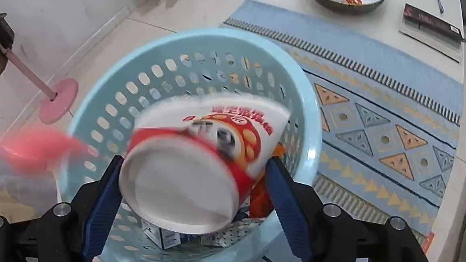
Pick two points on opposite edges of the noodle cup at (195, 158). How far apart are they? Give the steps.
Physical size: about 6.1 cm
Edge pixels: (129, 140), (259, 176)
Size in the image = sqrt((259 - 129)^2 + (176 - 140)^2) = 135 px
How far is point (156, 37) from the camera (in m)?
1.500
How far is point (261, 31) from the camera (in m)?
0.626
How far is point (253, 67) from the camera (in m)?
0.267
